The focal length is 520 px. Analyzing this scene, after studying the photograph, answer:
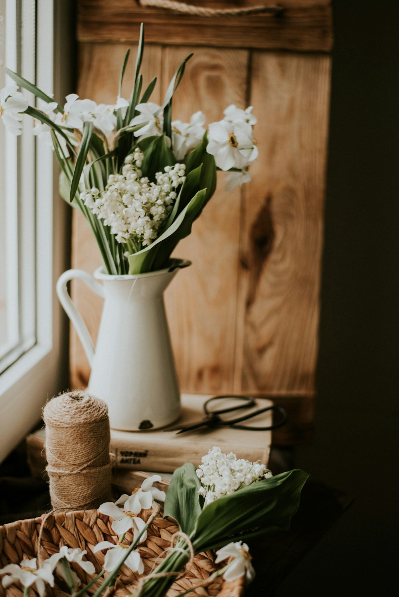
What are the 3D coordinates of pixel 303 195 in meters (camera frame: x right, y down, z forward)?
(0.22, -0.22, 1.08)

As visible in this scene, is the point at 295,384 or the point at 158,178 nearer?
the point at 158,178

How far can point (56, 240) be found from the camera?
1065mm

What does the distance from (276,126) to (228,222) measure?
0.71 ft

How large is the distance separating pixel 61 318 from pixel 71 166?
1.45 feet

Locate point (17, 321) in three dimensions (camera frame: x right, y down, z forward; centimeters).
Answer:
(-35, 5, 101)

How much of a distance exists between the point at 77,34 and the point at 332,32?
50 cm

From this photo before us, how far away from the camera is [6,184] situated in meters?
0.93

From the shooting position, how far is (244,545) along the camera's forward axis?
0.60 meters

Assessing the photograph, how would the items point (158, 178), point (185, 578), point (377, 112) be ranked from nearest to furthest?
point (185, 578) → point (158, 178) → point (377, 112)

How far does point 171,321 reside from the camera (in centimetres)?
112

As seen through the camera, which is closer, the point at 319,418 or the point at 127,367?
the point at 127,367

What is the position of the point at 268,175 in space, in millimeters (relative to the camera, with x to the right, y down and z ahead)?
(144, -257, 1078)

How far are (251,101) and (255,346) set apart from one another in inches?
20.2

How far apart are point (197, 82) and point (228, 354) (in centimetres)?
57

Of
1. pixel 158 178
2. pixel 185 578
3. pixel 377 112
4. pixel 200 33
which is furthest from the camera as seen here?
pixel 377 112

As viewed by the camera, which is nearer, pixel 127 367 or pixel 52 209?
pixel 127 367

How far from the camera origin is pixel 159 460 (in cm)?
83

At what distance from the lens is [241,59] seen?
1033 millimetres

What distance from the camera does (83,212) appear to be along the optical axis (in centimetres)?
81

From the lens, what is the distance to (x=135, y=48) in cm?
103

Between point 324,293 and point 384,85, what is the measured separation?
0.58 m

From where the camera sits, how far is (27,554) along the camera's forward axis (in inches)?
24.1
